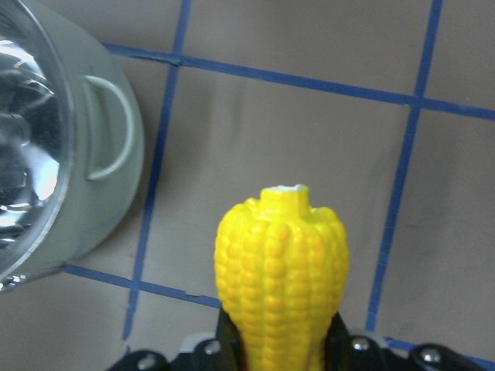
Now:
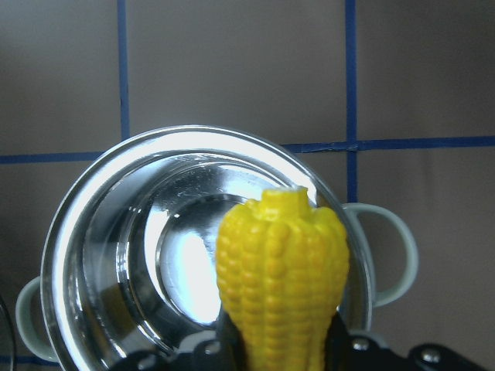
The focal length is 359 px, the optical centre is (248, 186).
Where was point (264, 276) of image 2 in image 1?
moved
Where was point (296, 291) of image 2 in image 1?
moved
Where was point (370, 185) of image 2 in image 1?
[184, 102]
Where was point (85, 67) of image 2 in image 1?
out of view
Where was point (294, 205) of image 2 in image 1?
moved
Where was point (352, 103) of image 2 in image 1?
[184, 16]
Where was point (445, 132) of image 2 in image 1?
[264, 64]
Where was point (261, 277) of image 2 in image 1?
moved
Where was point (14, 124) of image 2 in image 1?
out of view
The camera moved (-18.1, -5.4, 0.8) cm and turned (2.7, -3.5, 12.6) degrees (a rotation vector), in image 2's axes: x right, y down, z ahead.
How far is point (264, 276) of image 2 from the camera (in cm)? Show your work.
In image 1: it moved, so can't triangulate
Estimated depth ~ 11.9 cm
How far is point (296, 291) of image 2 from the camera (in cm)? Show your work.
In image 1: it moved, so can't triangulate
Estimated depth ~ 11.9 cm
